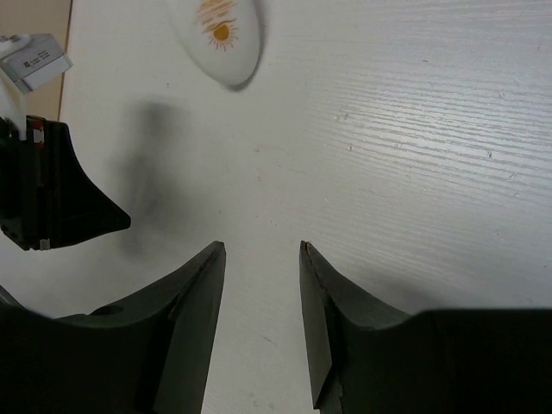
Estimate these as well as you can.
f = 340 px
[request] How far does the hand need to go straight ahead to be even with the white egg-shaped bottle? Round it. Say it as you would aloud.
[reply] Nineteen centimetres.
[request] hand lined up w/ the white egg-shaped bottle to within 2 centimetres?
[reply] No.
